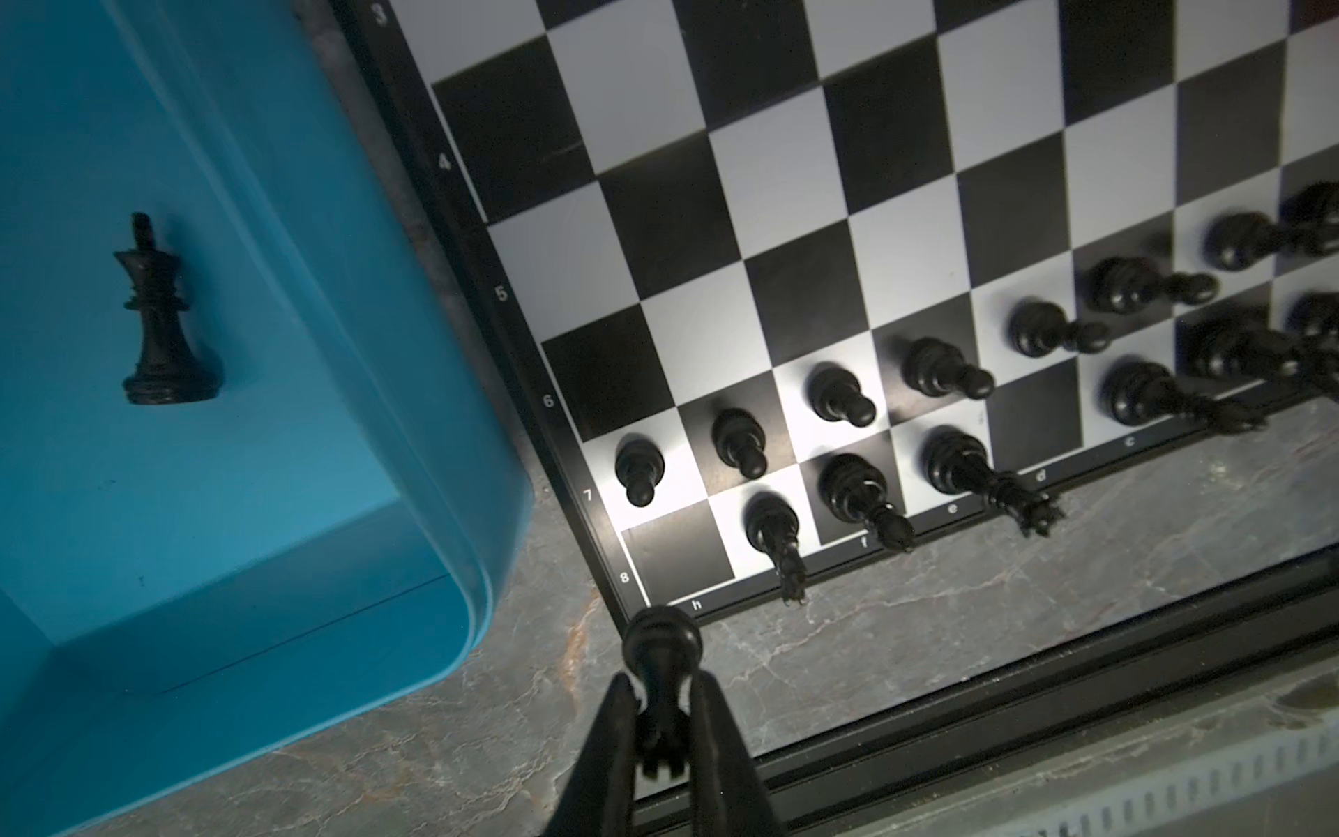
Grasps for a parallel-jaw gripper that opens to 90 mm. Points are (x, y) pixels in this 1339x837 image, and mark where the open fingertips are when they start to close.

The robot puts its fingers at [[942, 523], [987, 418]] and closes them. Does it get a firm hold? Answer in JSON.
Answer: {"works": true}

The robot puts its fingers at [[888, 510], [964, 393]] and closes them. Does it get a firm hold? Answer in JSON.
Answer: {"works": false, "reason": "slips"}

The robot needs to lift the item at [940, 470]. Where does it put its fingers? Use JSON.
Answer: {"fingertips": [[928, 508], [999, 429]]}

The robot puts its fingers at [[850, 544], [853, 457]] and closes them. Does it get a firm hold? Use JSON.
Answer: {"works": true}

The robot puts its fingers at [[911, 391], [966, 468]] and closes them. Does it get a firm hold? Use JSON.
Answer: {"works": false, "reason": "misses"}

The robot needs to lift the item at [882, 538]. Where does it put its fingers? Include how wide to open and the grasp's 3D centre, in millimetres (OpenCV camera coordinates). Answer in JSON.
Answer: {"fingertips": [[824, 545], [891, 446]], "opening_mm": 37, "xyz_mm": [61, 21, 149]}

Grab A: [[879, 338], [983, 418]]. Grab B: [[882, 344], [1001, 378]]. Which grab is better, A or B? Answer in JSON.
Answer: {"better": "B", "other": "blocked"}

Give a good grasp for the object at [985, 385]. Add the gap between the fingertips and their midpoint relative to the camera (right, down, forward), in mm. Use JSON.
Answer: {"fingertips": [[885, 389], [997, 348]], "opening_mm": 35, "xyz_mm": [84, -16, 142]}

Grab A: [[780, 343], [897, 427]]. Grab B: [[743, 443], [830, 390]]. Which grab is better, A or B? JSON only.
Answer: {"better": "A", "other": "finger_hits_object"}

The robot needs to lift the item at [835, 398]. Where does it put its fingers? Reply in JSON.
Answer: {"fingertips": [[792, 363], [876, 425]]}

